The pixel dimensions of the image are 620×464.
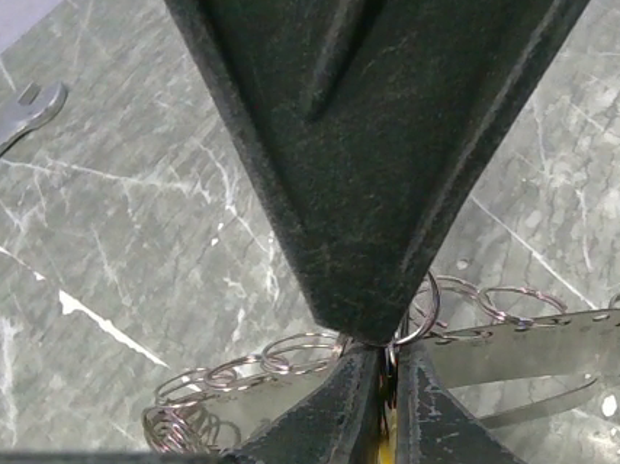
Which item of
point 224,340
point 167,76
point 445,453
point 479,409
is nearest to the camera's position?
point 445,453

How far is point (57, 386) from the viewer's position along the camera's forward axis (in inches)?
13.69

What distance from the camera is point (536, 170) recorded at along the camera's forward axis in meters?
0.307

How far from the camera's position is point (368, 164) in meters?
0.084

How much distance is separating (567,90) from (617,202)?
0.270 ft

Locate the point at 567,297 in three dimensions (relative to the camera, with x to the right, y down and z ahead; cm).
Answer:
(11.3, 2.9, 26.0)

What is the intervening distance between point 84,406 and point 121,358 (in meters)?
0.029

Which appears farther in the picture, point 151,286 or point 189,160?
point 189,160

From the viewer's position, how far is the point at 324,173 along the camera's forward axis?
0.086 meters

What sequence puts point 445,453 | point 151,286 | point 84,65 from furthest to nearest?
1. point 84,65
2. point 151,286
3. point 445,453

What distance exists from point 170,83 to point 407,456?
0.433 meters

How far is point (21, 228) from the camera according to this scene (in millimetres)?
441

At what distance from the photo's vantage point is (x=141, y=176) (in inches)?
16.73

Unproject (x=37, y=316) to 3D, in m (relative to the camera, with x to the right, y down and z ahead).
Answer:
(-0.153, 0.050, 0.386)

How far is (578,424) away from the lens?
22.8 cm

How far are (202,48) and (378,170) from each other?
0.026 meters

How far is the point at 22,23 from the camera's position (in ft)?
1.979

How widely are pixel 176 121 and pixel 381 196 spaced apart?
1.242 feet

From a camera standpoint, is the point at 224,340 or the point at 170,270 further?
the point at 170,270

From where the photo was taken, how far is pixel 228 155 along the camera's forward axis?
40.4 centimetres

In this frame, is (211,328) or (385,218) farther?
(211,328)

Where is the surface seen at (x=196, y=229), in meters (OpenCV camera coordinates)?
(-0.063, -0.001, 0.377)
